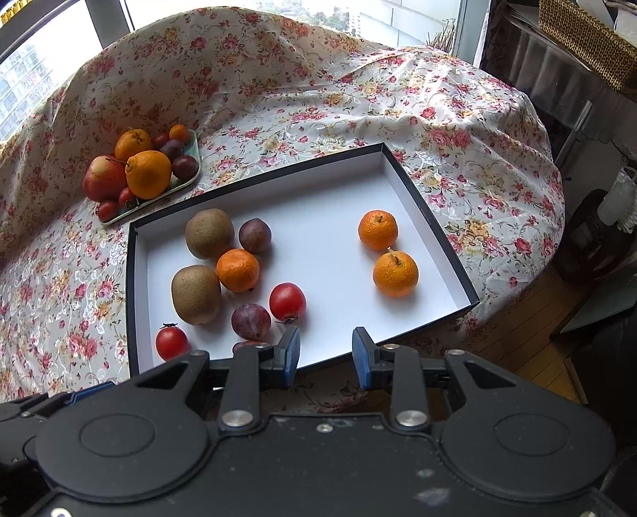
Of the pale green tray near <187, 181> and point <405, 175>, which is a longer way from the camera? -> The pale green tray near <187, 181>
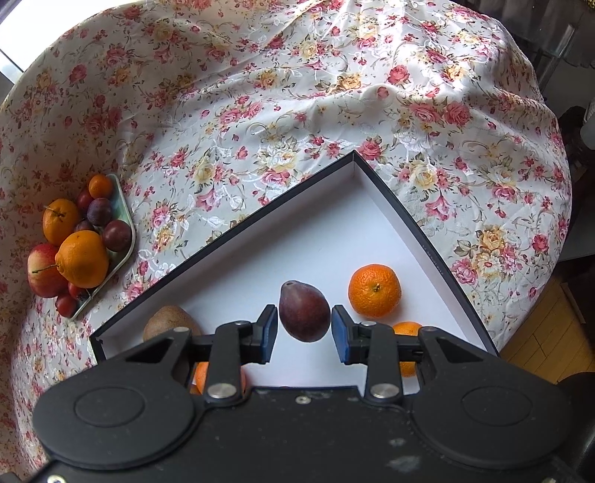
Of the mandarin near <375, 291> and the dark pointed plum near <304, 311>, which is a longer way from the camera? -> The mandarin
